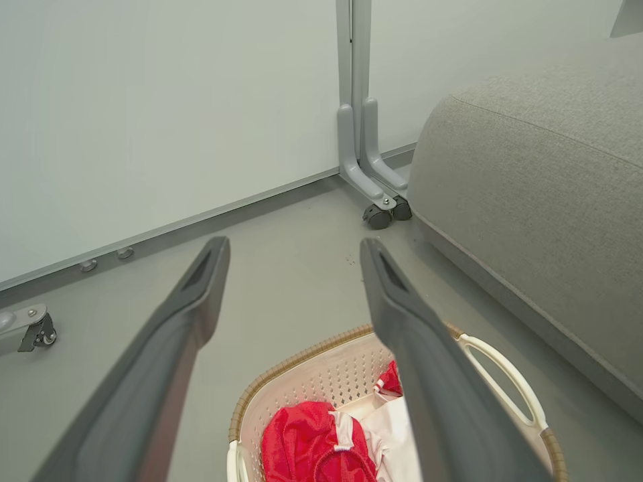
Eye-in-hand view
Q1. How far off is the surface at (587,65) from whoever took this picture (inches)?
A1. around 18.9 inches

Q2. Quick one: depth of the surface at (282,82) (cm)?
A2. around 65.6 centimeters

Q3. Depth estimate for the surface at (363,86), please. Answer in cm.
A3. around 74.9 centimeters

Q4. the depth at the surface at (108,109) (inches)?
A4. around 20.8 inches

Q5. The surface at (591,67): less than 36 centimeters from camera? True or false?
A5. false

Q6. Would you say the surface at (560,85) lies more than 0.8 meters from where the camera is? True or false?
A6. false

